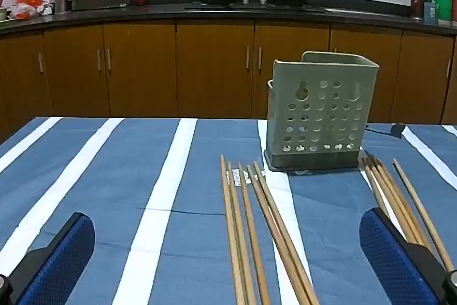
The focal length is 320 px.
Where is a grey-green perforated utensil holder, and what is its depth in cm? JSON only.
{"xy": [319, 97], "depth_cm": 37.8}
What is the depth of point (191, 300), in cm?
22.4
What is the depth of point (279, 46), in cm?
154.3
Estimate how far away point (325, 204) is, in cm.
34.5
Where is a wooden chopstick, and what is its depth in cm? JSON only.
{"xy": [264, 186], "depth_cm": 37.4}
